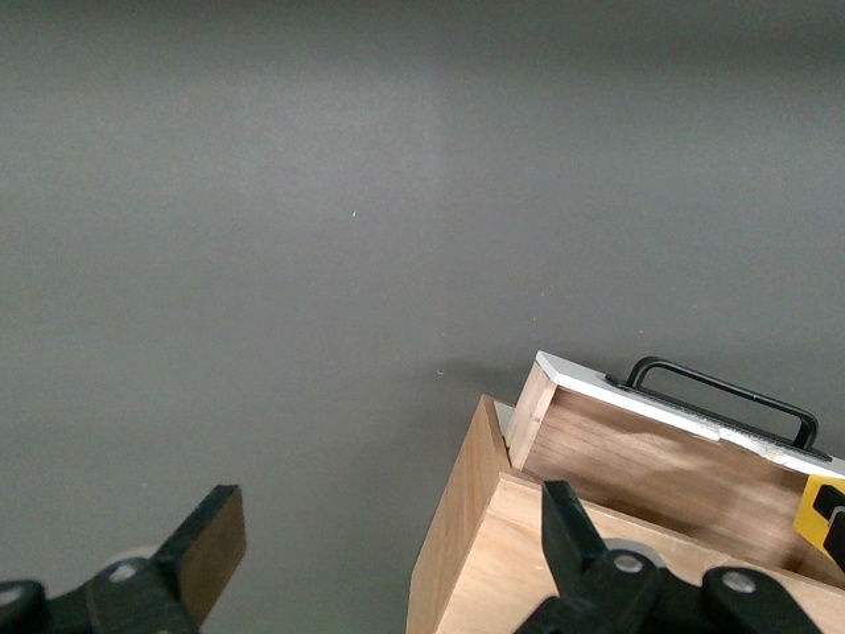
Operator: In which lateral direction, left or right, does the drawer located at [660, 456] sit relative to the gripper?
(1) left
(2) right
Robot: 2
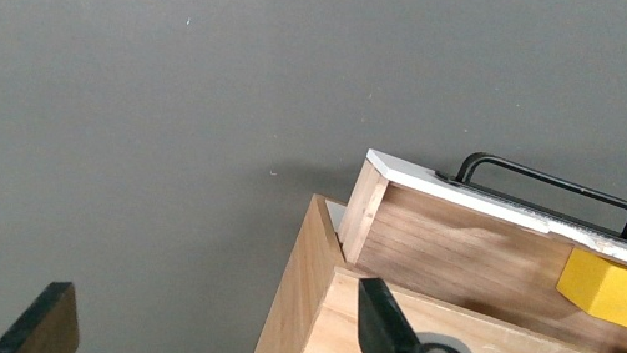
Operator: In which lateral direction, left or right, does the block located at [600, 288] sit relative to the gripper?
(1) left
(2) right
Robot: 2
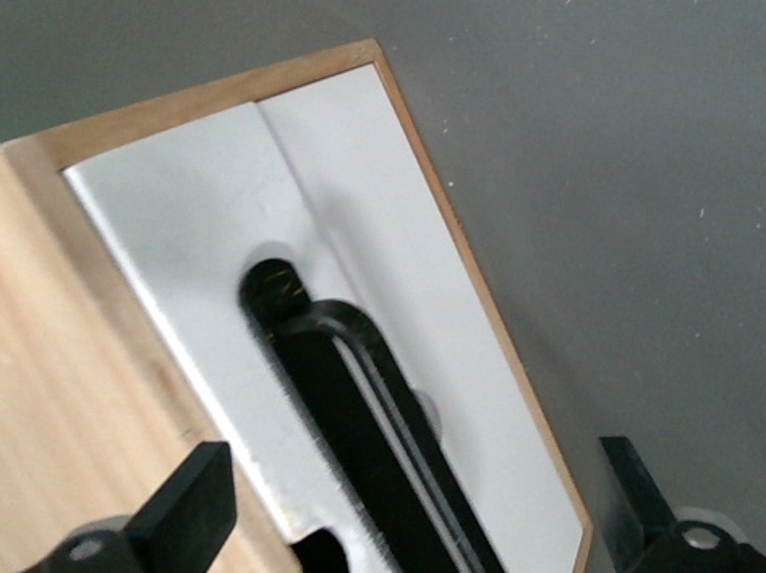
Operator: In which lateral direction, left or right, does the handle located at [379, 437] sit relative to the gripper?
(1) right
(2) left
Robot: 2
